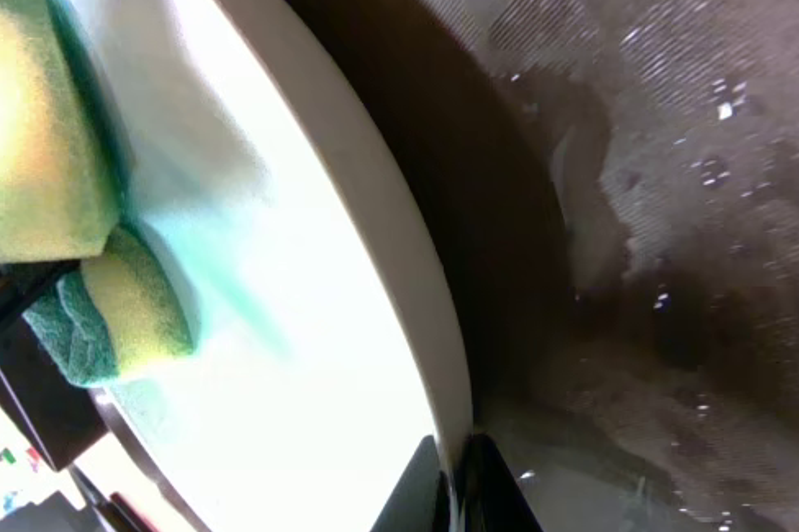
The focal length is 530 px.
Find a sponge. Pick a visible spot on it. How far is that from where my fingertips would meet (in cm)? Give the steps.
Where the fingertips would meet: pixel (455, 460), depth ≈ 9.5 cm
Sponge: pixel (107, 321), depth ≈ 13.8 cm
Forward = object depth − fingertip depth = 13.8 − 9.5 = 4.3 cm
Right of the fingertips ≈ -9.2 cm
Down from the fingertips ≈ -2.0 cm
Straight-line distance = √(forward² + right² + down²) = √(4.3² + (-9.2)² + (-2.0)²) = 10.4 cm
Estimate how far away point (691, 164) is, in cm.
6.1
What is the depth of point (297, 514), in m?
0.163
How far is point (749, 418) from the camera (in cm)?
7.0
